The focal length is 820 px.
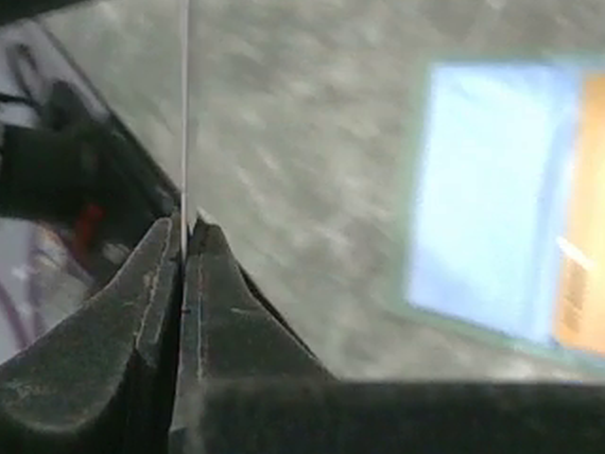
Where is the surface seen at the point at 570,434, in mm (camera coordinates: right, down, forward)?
(10, 8, 34)

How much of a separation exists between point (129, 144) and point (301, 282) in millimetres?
186

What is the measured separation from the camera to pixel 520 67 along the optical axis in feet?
0.995

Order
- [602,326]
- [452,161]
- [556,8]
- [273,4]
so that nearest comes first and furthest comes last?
[602,326] → [556,8] → [452,161] → [273,4]

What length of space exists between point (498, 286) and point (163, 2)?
0.994 feet

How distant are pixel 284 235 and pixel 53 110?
0.894 ft

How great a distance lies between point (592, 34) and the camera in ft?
0.934

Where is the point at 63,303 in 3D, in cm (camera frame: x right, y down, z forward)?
(-16.8, 5.3, 56.8)

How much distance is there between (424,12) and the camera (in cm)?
34.2

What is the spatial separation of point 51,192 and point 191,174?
107 mm

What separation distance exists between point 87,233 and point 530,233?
0.332m

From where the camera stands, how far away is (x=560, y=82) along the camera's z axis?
28.7 cm

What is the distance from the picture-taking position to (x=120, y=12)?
0.548m

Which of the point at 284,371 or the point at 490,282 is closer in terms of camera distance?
the point at 284,371

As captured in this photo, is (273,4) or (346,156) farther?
(273,4)

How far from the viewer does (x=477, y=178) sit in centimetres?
31.0

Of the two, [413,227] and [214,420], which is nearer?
[214,420]

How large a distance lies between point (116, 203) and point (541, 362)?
305 mm

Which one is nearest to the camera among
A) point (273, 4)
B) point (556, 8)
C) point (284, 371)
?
point (284, 371)

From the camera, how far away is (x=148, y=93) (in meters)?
0.508

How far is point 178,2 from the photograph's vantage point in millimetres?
489

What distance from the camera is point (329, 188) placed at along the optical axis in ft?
1.240

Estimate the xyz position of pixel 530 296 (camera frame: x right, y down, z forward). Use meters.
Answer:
(0.075, 0.022, 0.286)
